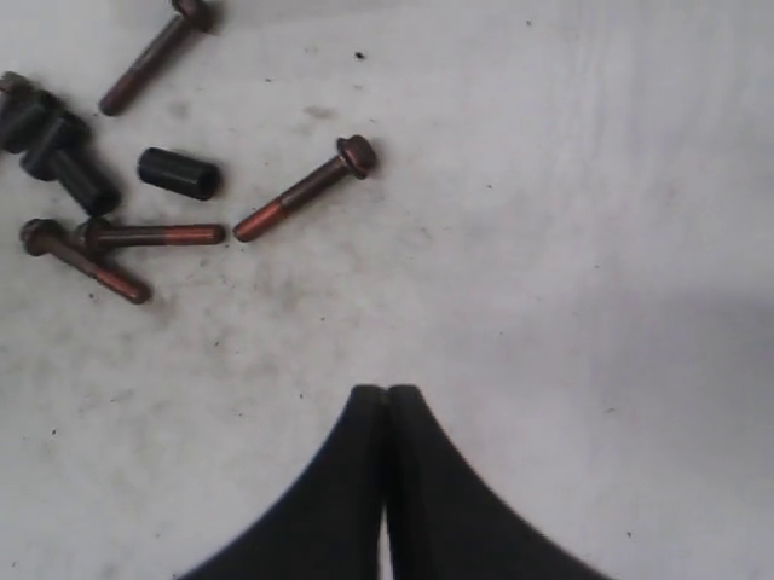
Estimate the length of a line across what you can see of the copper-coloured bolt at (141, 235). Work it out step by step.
Actual size ≈ 7.4 cm
Opposite edges: (75, 235), (225, 235)
Size in pixels = 225 − 75 = 150 px
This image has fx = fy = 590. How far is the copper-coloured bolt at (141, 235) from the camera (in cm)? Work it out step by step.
Distance = focal length × actual size / size in pixels = 590 × 7.4 / 150 = 29.1 cm
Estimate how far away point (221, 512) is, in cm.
27.8
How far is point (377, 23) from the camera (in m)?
0.258
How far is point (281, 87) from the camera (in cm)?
27.1
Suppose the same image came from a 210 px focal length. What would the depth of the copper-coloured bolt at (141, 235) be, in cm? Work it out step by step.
Distance = focal length × actual size / size in pixels = 210 × 7.4 / 150 = 10.4 cm
